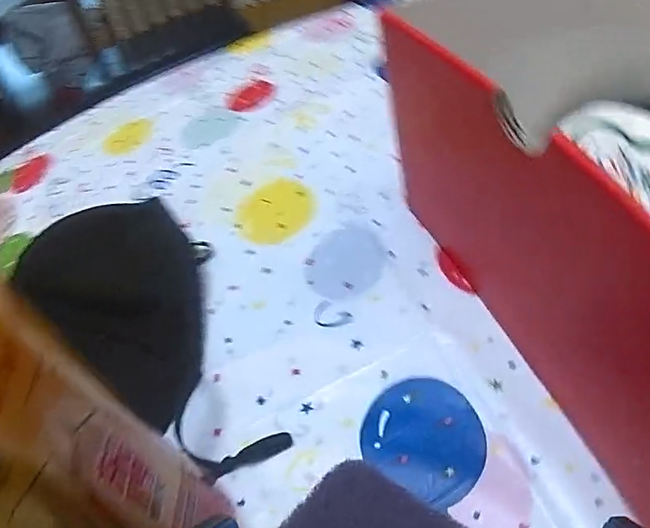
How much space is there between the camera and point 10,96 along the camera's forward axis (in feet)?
9.059

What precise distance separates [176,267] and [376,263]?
0.094 metres

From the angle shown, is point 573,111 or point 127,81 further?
point 127,81

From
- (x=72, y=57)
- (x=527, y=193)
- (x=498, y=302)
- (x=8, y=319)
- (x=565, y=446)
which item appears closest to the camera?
(x=8, y=319)

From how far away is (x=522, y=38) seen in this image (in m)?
0.253

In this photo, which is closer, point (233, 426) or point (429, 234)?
point (233, 426)

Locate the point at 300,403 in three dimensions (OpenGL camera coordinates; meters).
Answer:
(-0.010, -0.054, -0.234)

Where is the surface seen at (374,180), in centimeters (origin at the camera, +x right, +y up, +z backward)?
(2.5, 4.4, -31.9)

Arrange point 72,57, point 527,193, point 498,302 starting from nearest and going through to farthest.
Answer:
point 527,193 → point 498,302 → point 72,57

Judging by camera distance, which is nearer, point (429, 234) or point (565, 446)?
point (565, 446)

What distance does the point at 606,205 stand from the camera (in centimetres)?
13.2

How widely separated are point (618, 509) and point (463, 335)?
0.094 metres

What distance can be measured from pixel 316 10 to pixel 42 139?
4.818ft

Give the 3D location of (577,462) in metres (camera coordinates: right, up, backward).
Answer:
(0.088, -0.068, -0.188)

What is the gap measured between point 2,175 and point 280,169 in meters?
0.275

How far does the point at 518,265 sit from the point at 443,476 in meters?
0.078

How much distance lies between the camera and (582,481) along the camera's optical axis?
182 mm

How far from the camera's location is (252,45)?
487 millimetres

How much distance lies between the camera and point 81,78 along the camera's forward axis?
216.4 centimetres

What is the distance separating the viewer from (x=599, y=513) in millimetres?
173

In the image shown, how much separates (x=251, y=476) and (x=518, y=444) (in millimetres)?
100

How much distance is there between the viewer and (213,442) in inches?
9.08

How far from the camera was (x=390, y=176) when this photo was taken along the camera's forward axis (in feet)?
1.048
